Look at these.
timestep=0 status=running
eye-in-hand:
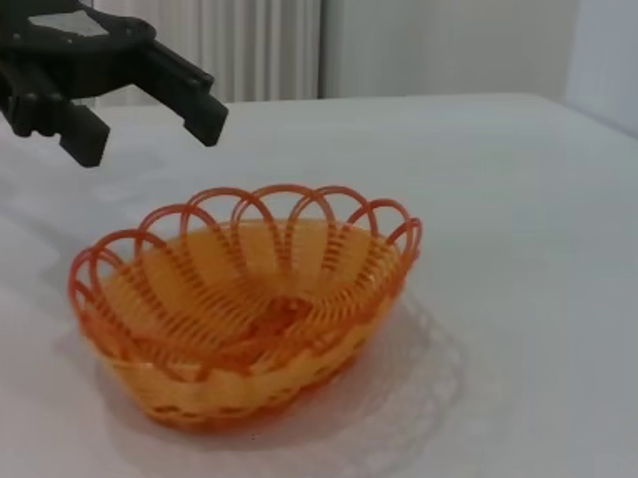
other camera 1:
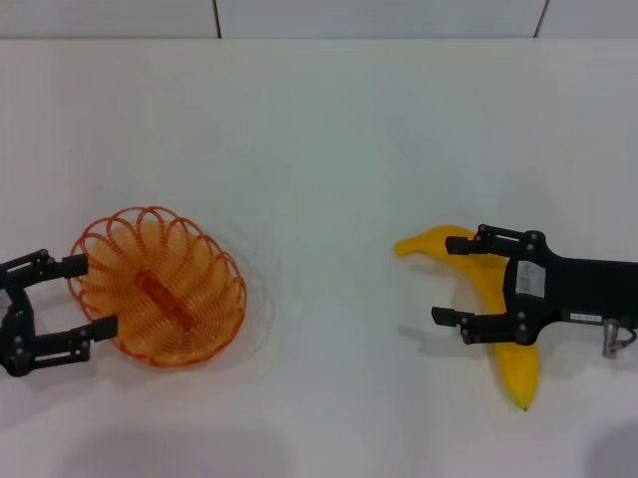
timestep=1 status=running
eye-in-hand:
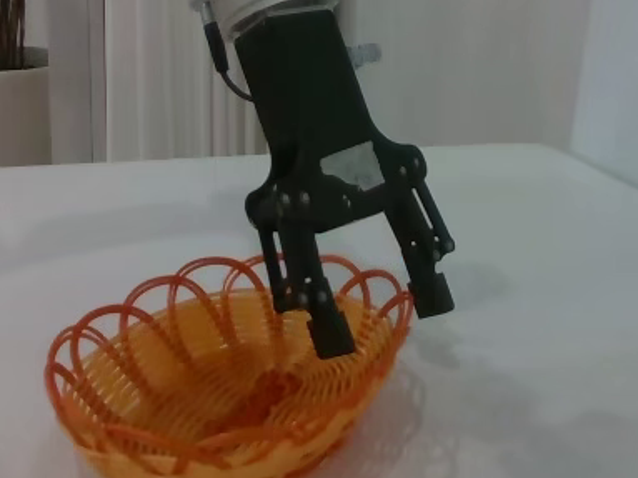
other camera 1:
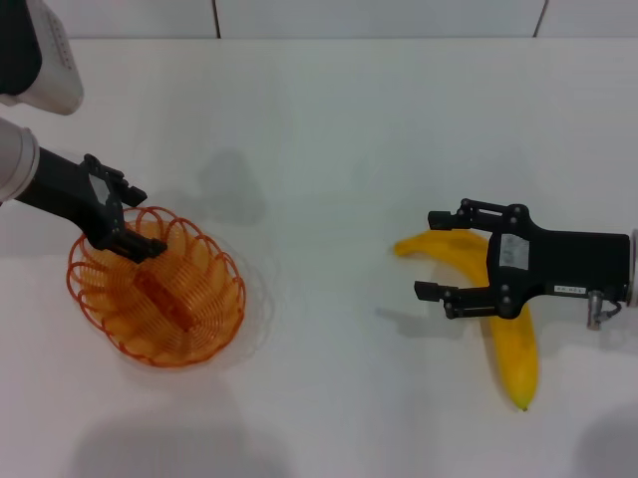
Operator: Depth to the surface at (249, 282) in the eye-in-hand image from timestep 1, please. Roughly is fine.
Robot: Approximately 22 inches.
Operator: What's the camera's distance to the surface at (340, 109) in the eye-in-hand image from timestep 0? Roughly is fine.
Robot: Approximately 32 inches.
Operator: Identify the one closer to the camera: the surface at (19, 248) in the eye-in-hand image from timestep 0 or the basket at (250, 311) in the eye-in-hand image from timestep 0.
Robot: The basket at (250, 311) in the eye-in-hand image from timestep 0.
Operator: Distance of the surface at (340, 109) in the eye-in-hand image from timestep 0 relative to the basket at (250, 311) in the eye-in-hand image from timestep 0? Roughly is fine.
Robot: Approximately 16 inches.
